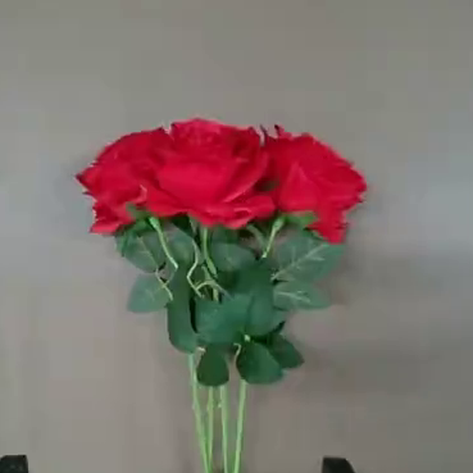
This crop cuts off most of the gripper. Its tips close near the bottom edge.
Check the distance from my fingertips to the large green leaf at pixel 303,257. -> 253 mm
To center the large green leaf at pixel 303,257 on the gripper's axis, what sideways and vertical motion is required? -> right by 79 mm, then up by 57 mm
